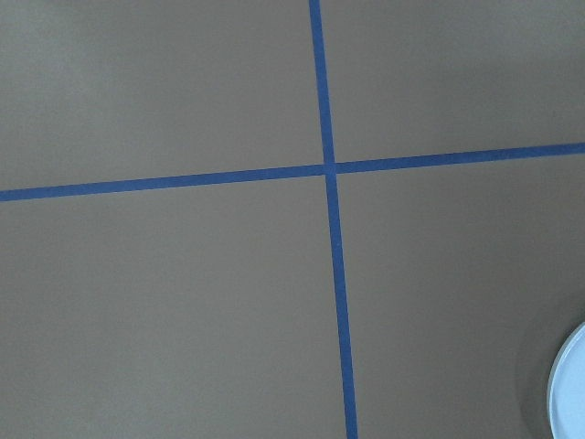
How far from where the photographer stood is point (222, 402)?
1.245ft

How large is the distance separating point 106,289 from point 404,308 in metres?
0.268

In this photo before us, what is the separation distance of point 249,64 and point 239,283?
200 mm

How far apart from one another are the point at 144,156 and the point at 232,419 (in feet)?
0.818

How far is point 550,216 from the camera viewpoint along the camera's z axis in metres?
0.376

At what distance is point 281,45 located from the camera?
1.271ft

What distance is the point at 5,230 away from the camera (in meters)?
0.390

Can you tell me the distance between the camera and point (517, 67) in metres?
0.381

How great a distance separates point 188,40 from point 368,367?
337mm

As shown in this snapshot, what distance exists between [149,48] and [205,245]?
189mm

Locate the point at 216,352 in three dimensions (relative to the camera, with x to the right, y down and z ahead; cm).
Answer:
(-6.9, 11.7, 38.1)

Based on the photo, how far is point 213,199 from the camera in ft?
1.263

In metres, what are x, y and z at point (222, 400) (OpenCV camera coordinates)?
(-0.063, 0.159, 0.380)

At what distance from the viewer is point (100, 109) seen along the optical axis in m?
0.391

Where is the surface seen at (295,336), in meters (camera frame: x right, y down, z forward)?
(0.002, 0.102, 0.379)

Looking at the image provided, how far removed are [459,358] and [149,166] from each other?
326mm

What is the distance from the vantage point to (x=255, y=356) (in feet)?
1.246

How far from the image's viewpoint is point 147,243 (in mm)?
385
